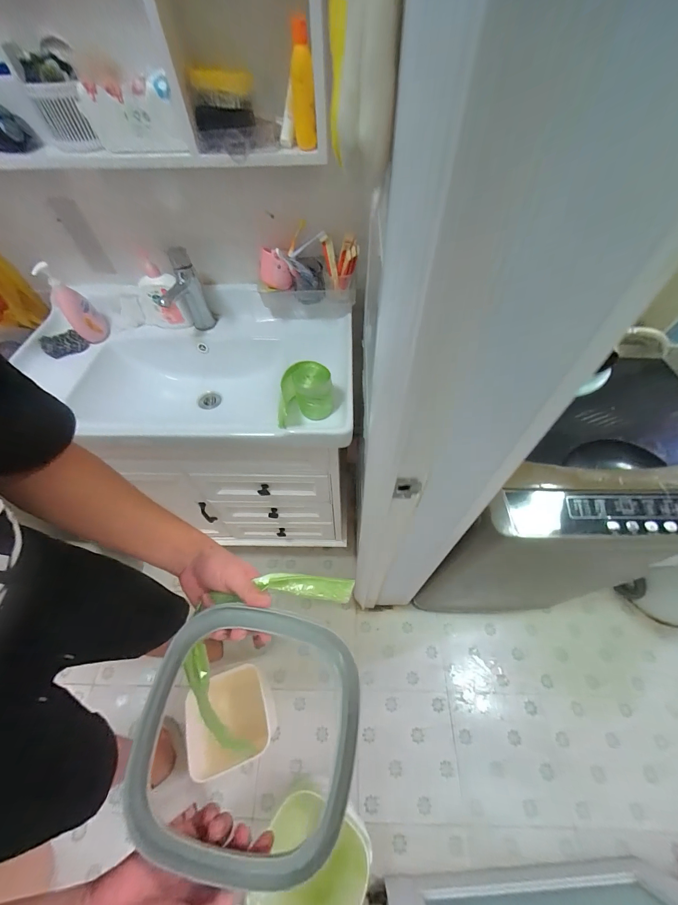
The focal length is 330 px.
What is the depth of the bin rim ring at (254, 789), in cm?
34.1
